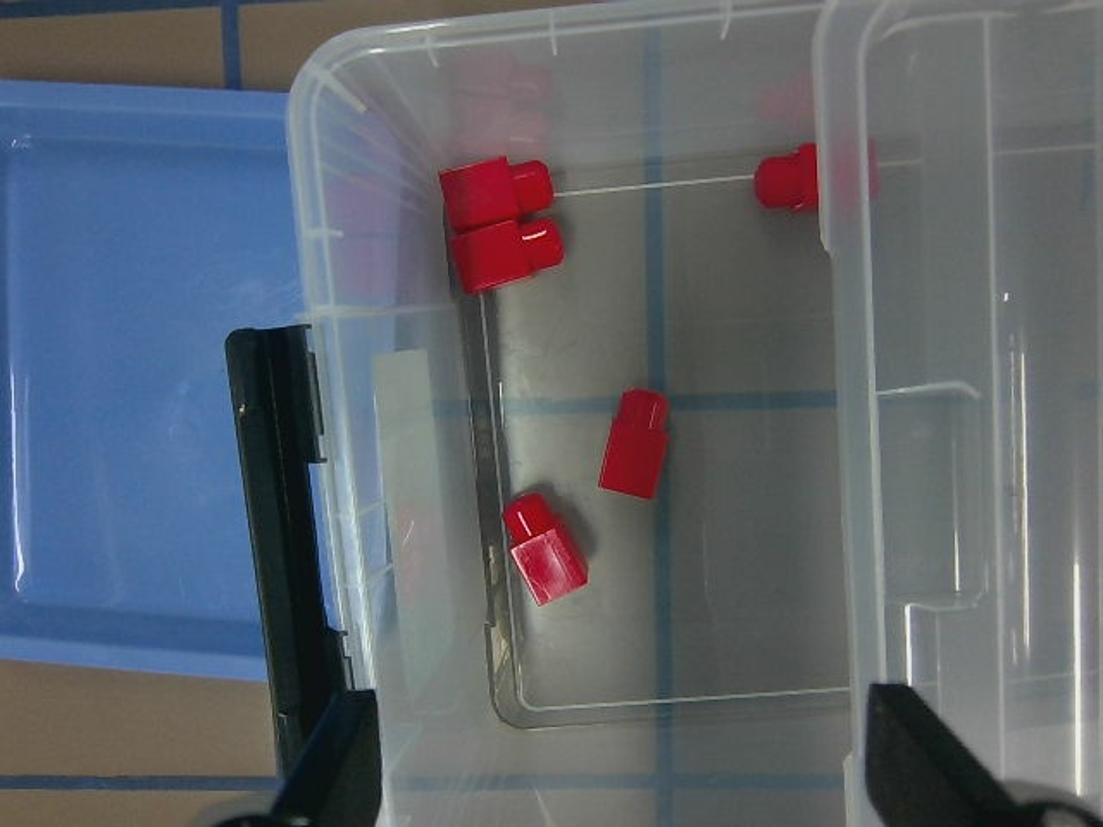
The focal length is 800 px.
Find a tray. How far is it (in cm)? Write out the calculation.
Position in the image: (140, 379)
Opposite edges: (150, 88), (150, 671)
Size in pixels = 671 - 88 = 583 px
Actual size: about 33.5 cm
Depth = focal length * actual size / size in pixels = 800 * 33.5 / 583 = 46.0 cm
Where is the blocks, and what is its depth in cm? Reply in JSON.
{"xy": [633, 443], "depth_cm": 42.9}
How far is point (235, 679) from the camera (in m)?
0.495
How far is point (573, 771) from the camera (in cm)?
49.1
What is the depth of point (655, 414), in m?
0.436
